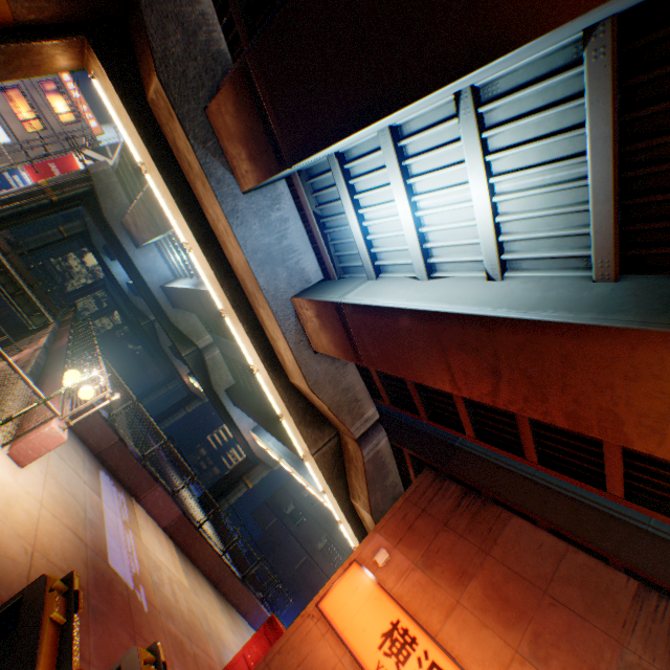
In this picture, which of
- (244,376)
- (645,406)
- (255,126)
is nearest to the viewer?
(645,406)

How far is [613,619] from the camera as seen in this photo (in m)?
7.46

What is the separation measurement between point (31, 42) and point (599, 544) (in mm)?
18336

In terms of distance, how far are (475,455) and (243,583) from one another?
14.0 m

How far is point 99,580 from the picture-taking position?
720cm

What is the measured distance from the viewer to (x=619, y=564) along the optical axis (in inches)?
335

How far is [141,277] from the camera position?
28156mm

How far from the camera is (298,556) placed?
37938 mm

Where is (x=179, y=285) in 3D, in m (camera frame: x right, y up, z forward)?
(-11.10, 3.55, 23.92)

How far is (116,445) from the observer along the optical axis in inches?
516

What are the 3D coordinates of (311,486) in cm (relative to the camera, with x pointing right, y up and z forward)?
(-184, -1183, 2620)

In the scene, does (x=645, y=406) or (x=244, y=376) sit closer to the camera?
(x=645, y=406)

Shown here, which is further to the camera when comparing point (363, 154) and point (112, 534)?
point (112, 534)

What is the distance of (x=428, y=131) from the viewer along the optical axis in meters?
6.21

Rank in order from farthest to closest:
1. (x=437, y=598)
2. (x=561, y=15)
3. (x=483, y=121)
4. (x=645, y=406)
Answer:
(x=437, y=598) > (x=483, y=121) > (x=645, y=406) > (x=561, y=15)

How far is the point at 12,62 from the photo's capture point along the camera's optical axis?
7793 mm

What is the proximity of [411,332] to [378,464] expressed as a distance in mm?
8997

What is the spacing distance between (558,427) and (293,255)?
27.8 feet

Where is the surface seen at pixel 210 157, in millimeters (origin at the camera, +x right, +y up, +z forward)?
(-3243, 4639, 8758)

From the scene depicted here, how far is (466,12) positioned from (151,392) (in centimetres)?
7587

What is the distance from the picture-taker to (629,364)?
4.38m

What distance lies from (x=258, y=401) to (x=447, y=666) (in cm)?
2280

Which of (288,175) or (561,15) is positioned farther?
(288,175)
